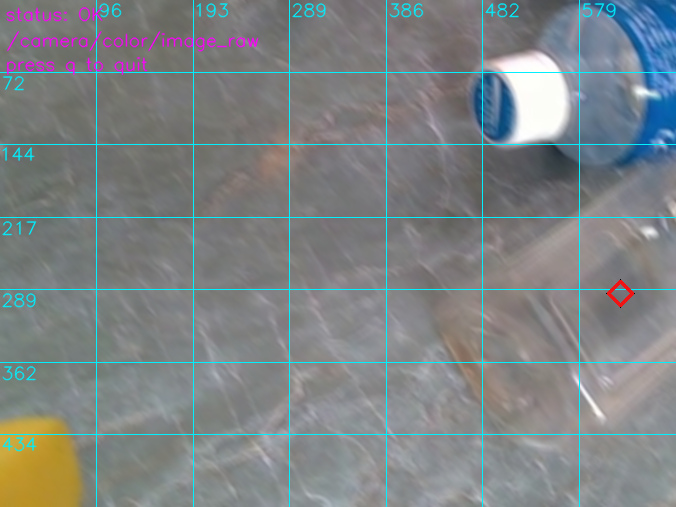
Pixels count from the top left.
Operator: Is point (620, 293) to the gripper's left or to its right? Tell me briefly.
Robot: right
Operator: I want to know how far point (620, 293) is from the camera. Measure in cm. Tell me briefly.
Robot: That's 21.9 cm.
